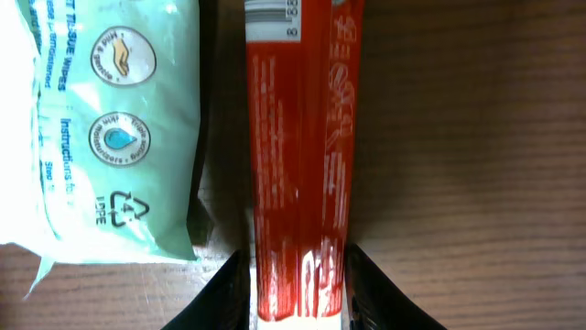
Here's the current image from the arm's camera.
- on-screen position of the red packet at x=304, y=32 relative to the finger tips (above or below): above
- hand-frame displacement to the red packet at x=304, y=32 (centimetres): right 0.3, up 7.0, forward 0.5
